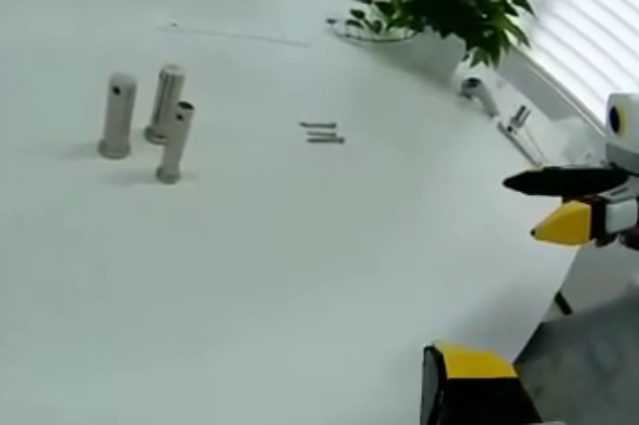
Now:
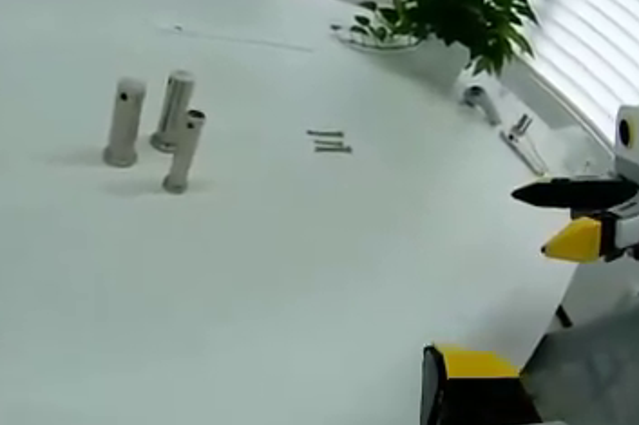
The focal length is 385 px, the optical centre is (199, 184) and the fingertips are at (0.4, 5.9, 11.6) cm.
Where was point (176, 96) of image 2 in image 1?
[167, 90]
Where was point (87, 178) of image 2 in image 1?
[82, 171]
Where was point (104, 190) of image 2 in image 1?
[98, 183]
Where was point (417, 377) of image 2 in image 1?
[415, 374]
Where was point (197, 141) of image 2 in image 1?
[187, 132]
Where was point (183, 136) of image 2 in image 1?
[174, 128]
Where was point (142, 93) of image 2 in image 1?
[134, 87]
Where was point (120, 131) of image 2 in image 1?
[113, 124]
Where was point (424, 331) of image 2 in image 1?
[419, 324]
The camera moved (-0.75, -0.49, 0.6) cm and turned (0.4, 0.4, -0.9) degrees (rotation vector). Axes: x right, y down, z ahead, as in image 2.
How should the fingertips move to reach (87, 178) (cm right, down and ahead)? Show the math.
In image 1: (82, 171)
Lens distortion: small
Corrected for the turn = (82, 171) rotated by (-0.4, -0.4, 0.9) degrees = (79, 172)
Shift in x = 79 - 87 = -8 px, too small to triangulate
Estimated depth ≈ 26.4 cm
Right of the camera ≈ -7.9 cm
Down from the camera ≈ -0.4 cm
From the fingertips = (right, down, depth) - fingertips = (-7.9, -0.4, 26.4) - (0.4, 5.9, 11.6) = (-8.3, -6.3, 14.8) cm
Between the fingers? no
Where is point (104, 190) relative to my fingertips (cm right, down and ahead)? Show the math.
In image 1: (98, 183)
Lens distortion: small
Corrected for the turn = (98, 183) rotated by (-0.4, -0.4, 0.9) degrees = (95, 184)
Shift in x = 95 - 104 = -9 px, too small to triangulate
Estimated depth ≈ 26.1 cm
Right of the camera ≈ -6.6 cm
Down from the camera ≈ 0.4 cm
From the fingertips = (right, down, depth) - fingertips = (-6.6, 0.4, 26.1) - (0.4, 5.9, 11.6) = (-7.0, -5.5, 14.5) cm
Between the fingers? no
